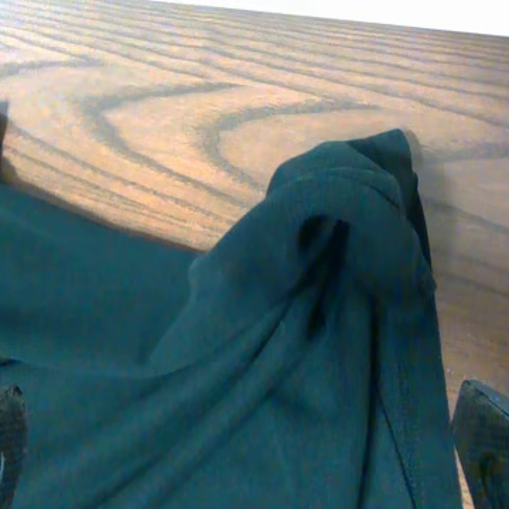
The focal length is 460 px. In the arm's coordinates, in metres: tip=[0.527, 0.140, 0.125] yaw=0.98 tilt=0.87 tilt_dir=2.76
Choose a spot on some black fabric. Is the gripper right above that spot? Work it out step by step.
Black fabric: pixel (226, 369)
Going straight down, the gripper lands at: (301, 439)
Error right in the picture: about -0.034 m
Error up in the picture: about 0.031 m
Picture right, in the arm's axes = (cos(yaw), sin(yaw)) = (cos(0.98), sin(0.98)) = (0.557, 0.830)
Picture up, in the arm's axes = (-sin(yaw), cos(yaw)) = (-0.830, 0.557)
Move = error right * picture right + error up * picture up = -0.034 * (0.557, 0.830) + 0.031 * (-0.830, 0.557) = (-0.045, -0.011) m
New position = tip + move = (0.527, 0.140) + (-0.045, -0.011) = (0.482, 0.129) m
Distance to move = sqrt((-0.045)^2 + (-0.011)^2) = 0.046 m
Lined up (within 0.02 m)? 0.046 >= 0.02, so no
